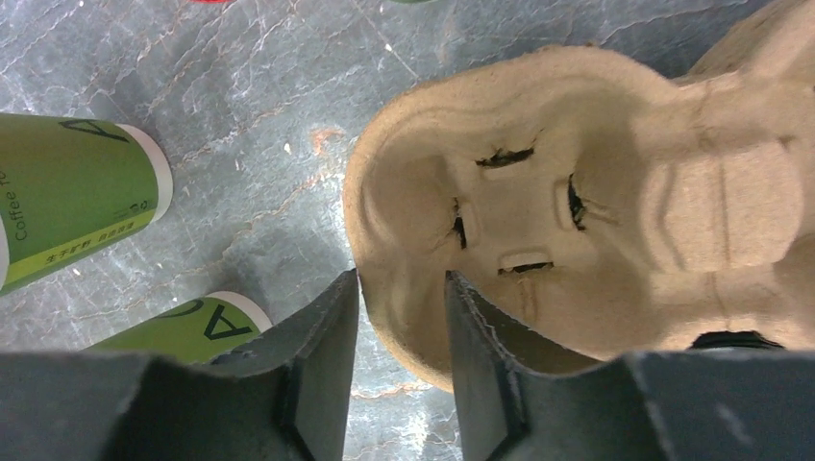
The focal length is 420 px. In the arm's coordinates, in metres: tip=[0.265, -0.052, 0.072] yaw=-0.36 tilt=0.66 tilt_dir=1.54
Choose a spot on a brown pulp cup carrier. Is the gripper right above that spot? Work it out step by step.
Brown pulp cup carrier: at (584, 180)
Spot straight below the gripper: (401, 278)
Error right in the image ≈ 0.062 m
Error up in the image ≈ 0.035 m
Image right, in the arm's axes = (cos(yaw), sin(yaw)) = (cos(-0.36), sin(-0.36)) = (0.936, -0.352)
Image up, in the arm's axes = (-sin(yaw), cos(yaw)) = (0.352, 0.936)
Move = error right · image right + error up · image up = 0.062 · (0.936, -0.352) + 0.035 · (0.352, 0.936) = (0.070, 0.011) m
New position = tip + move = (0.265, -0.052) + (0.070, 0.011) = (0.335, -0.041) m
Length of the move = √(0.070² + 0.011²) = 0.071 m
Lined up (within 0.02 m)? 0.071 ≥ 0.02, so no
